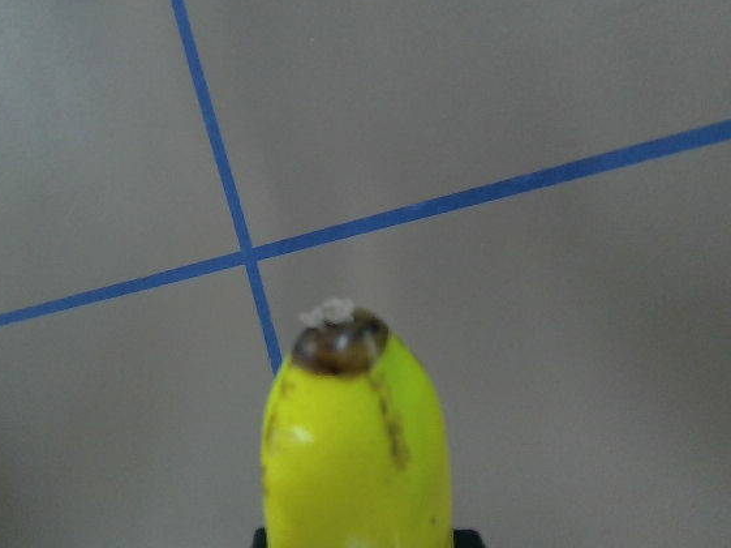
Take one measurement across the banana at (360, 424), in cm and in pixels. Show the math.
True size ≈ 3.4 cm
Opposite edges: (263, 424), (443, 424)
Size in the image = 443 - 263 = 180 px
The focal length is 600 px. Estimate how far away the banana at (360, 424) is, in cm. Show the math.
Distance = focal length * true size / size in the image = 600 * 3.4 / 180 = 11.3 cm
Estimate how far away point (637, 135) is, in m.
0.32
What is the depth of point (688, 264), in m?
0.32
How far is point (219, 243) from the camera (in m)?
0.43
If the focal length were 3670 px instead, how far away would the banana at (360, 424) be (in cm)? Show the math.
Distance = focal length * true size / size in the image = 3670 * 3.4 / 180 = 69.3 cm
